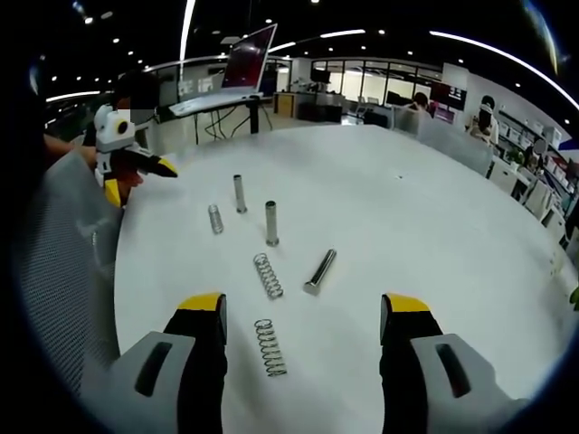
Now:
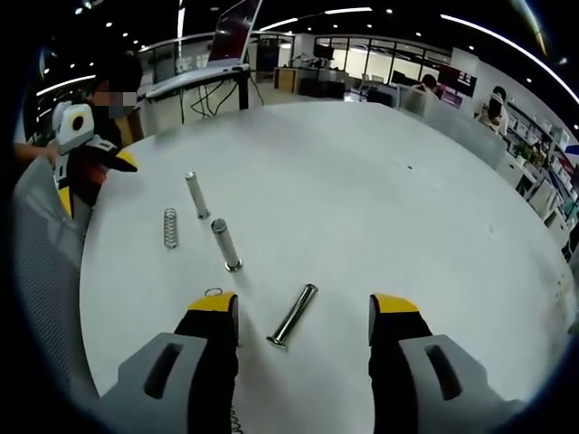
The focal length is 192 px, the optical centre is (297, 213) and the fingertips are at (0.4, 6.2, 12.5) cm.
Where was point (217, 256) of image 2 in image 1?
[258, 237]
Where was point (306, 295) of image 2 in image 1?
[330, 255]
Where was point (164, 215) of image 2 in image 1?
[207, 210]
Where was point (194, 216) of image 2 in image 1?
[234, 211]
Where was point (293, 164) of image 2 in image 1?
[307, 176]
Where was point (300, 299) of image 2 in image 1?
[326, 258]
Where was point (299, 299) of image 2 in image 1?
[325, 258]
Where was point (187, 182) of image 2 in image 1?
[234, 180]
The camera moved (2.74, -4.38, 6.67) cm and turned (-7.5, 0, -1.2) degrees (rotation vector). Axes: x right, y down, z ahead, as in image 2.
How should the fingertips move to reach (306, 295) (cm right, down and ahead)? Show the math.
In image 1: (330, 255)
Lens distortion: small
Corrected for the turn = (330, 255) rotated by (7.5, 0, 1.2) degrees = (329, 230)
Disparity in y = 230 - 295 = -65 px
Pixels from centre = 230 - 213 = 17 px
Depth = (focal length × move down - pixels from centre × move ahead) / disparity = (192 × (-4.38) - 17 × 6.67) / (-65) = (-840.96 - 113.39) / (-65) = -954.35 / (-65) = 14.7 cm
Right of the camera ≈ 0.8 cm
Down from the camera ≈ 6.7 cm
Offset = (right, down, depth) - fingertips = (0.8, 6.7, 14.7) - (0.4, 6.2, 12.5) = (0.4, 0.5, 2.2) cm
Between the fingers? no
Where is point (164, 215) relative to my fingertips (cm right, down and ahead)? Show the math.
In image 1: (207, 210)
Lens distortion: too large to triangulate
Depth by eye ≈ 18.9 cm
Right of the camera ≈ -15.9 cm
Down from the camera ≈ 0.3 cm
Offset = (right, down, depth) - fingertips = (-15.9, 0.3, 18.9) - (0.4, 6.2, 12.5) = (-16.3, -5.9, 6.4) cm
Between the fingers? no
